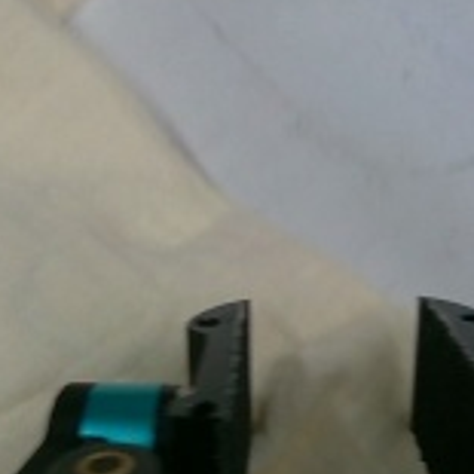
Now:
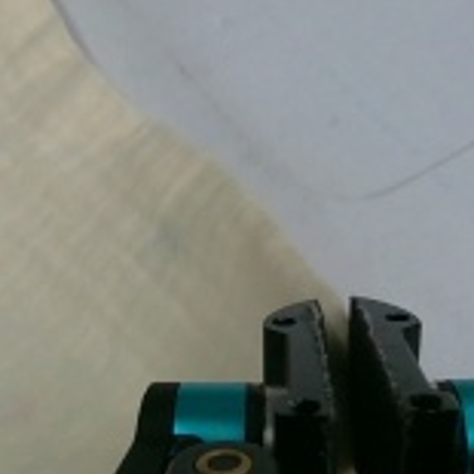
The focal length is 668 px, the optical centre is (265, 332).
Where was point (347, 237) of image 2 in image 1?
[423, 221]
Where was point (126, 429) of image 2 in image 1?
out of view
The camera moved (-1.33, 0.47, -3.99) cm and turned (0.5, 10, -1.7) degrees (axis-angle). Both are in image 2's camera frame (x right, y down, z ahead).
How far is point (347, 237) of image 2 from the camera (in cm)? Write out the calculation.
In image 1: (423, 221)
Lens distortion: small
With the camera's turn undone = (423, 221) rotated by (-0.5, -10, 1.7) degrees = (307, 233)
Disparity in x = 307 - 347 = -40 px
Pixels from centre = 307 - 265 = 42 px
Depth = (focal length * move right - pixels from centre * move ahead) / disparity = (668 * (-1.33) - 42 * (-3.99)) / (-40) = (-888.44 - (-167.58)) / (-40) = -720.86 / (-40) = 18.0 cm
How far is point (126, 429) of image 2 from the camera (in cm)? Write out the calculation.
In image 1: out of view, so can't triangulate
Depth ≈ 15.9 cm
